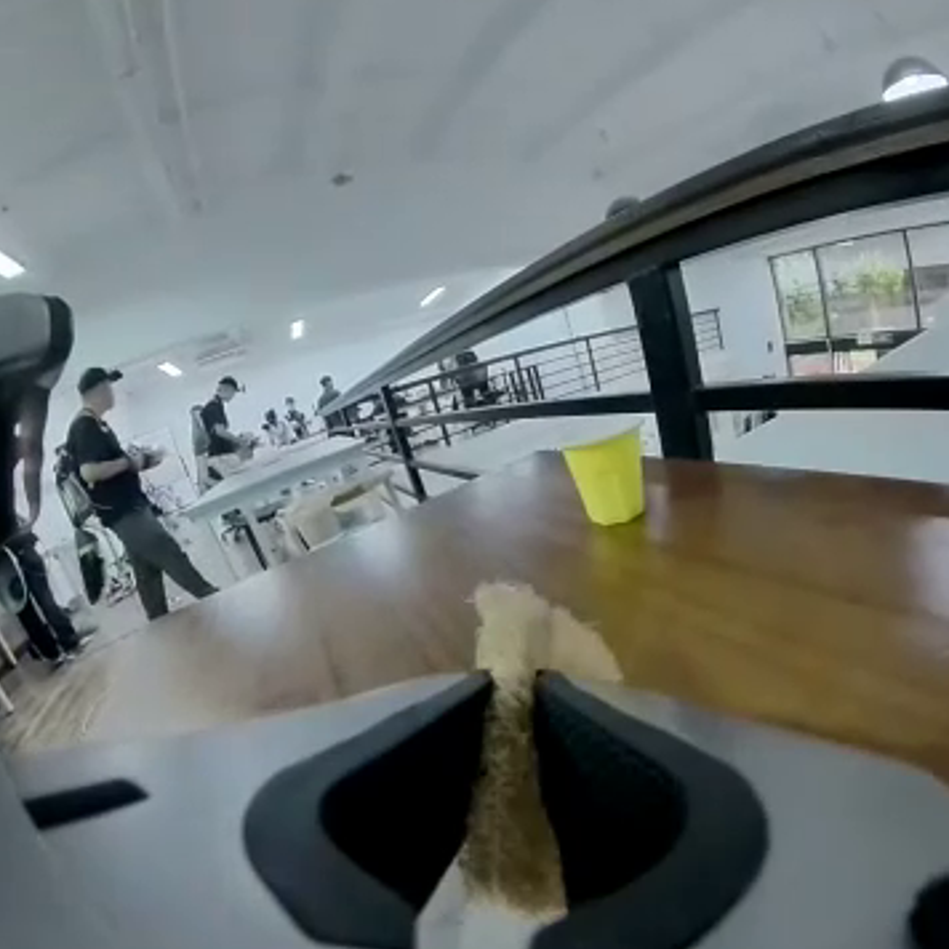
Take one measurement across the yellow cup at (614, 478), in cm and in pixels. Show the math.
Physical span ≈ 5.1 cm
Edges: (579, 489), (640, 471)
Span in pixels = sqrt((640 - 579)^2 + (489 - 471)^2) = 64 px
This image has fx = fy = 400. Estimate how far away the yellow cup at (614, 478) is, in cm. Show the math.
Depth = focal length * physical span / span in pixels = 400 * 5.1 / 64 = 31.9 cm
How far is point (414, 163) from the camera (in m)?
3.365
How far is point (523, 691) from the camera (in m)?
0.100
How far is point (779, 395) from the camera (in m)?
0.378
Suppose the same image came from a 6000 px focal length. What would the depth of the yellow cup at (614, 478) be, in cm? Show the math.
Depth = focal length * physical span / span in pixels = 6000 * 5.1 / 64 = 478.1 cm
